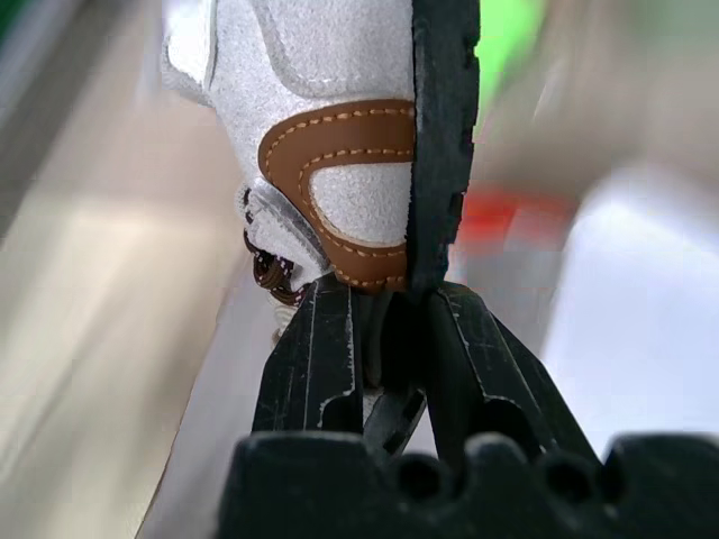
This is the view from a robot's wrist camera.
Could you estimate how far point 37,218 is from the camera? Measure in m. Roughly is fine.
approx. 0.40 metres
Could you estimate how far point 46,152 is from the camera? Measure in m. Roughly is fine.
approx. 0.42 metres
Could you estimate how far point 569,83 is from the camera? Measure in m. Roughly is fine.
approx. 0.28 metres
